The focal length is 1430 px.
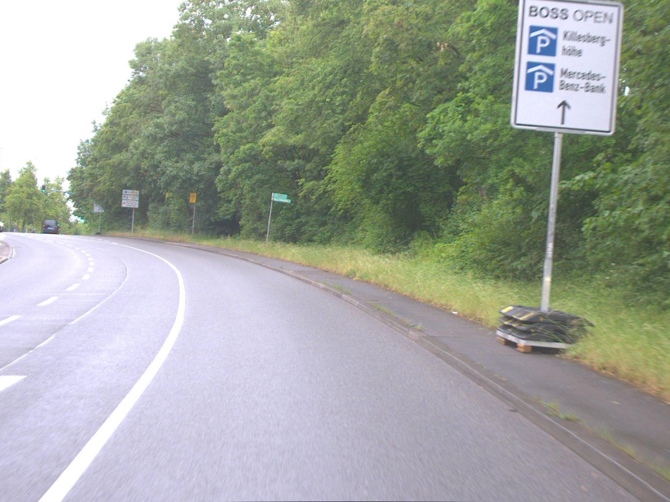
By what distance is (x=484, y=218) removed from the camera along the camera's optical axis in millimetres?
38397

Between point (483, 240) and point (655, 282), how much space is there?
15.1 meters

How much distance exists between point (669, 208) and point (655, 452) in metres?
13.1

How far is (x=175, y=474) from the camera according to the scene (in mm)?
8839

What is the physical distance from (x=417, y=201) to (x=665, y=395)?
37.7 meters

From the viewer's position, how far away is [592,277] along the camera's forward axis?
28619mm

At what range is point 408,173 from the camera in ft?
153

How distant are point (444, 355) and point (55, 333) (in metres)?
5.57

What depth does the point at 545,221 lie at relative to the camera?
30.9 meters

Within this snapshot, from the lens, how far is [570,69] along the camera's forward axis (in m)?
17.2

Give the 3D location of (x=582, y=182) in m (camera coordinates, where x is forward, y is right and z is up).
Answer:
(27.75, 4.80, 1.32)

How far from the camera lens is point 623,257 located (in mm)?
26299

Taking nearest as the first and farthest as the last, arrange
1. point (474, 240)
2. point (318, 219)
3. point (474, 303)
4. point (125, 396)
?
point (125, 396)
point (474, 303)
point (474, 240)
point (318, 219)

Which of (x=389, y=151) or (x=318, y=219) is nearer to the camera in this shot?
(x=389, y=151)

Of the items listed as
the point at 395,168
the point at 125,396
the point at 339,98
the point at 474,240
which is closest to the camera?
the point at 125,396

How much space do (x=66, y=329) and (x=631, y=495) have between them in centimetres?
1321

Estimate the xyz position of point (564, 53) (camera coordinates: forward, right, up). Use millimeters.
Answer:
(17242, 2761, 2358)

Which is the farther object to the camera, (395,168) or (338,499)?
(395,168)

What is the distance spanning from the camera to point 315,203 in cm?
7145

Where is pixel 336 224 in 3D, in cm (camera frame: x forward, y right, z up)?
(6907, 5, 128)

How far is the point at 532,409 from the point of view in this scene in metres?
11.7

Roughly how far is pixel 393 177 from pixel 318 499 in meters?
38.1

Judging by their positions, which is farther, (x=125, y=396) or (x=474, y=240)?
(x=474, y=240)
